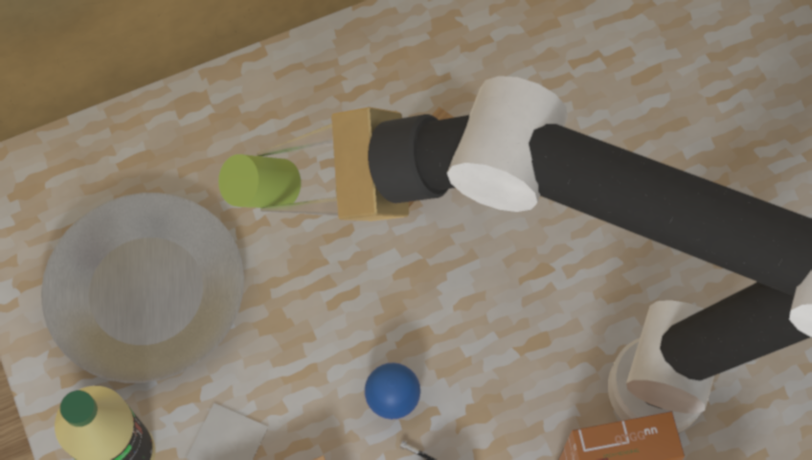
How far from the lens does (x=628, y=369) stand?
127.1 centimetres

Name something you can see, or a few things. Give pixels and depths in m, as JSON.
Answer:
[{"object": "bottle", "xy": [101, 427], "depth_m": 1.132}, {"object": "cylinder", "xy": [259, 181], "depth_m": 1.128}]

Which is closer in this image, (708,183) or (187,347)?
(708,183)

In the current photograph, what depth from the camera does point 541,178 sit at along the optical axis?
986mm

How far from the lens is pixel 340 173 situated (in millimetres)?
1083

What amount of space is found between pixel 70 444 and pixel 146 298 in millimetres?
232

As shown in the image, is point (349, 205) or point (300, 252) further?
point (300, 252)

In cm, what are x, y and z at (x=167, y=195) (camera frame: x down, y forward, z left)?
(-3.7, 136.3, 25.7)

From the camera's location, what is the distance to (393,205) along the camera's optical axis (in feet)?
3.558

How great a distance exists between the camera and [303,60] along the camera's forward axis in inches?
57.07

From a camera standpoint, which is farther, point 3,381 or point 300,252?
point 3,381

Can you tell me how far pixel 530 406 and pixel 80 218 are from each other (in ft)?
1.692

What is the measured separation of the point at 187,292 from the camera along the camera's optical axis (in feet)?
4.391

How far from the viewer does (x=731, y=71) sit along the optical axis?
1.441 metres

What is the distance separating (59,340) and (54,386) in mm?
48

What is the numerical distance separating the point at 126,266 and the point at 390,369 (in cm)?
31.3

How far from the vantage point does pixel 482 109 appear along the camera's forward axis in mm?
1007

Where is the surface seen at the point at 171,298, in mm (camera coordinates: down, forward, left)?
(72, 1336, 247)
